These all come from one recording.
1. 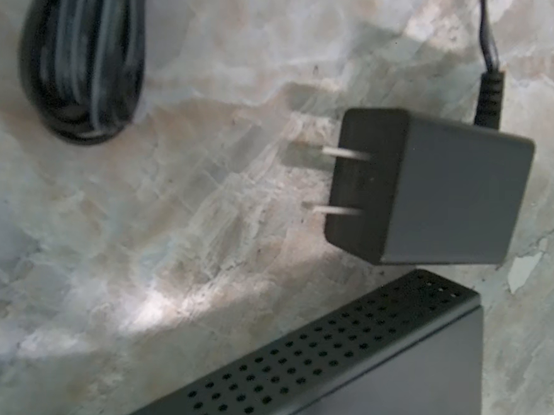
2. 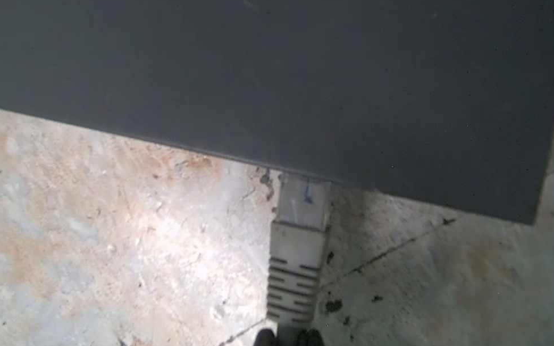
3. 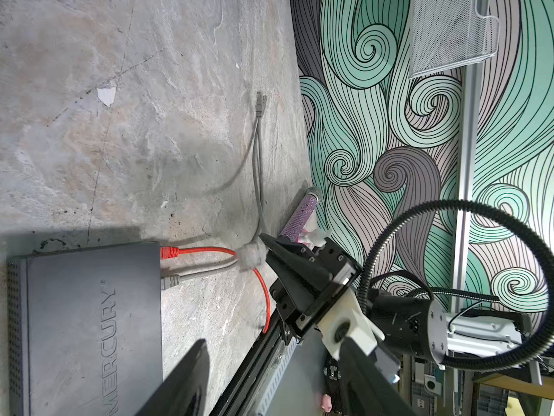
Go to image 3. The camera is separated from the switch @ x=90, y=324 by 18.2 cm.
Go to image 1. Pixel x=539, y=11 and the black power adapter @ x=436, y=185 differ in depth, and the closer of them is the black power adapter @ x=436, y=185.
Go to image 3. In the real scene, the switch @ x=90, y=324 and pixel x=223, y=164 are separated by 24.7 cm, point to point.
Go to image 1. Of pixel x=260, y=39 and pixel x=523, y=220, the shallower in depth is pixel x=260, y=39.
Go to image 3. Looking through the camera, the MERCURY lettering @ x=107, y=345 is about 19.2 cm away.
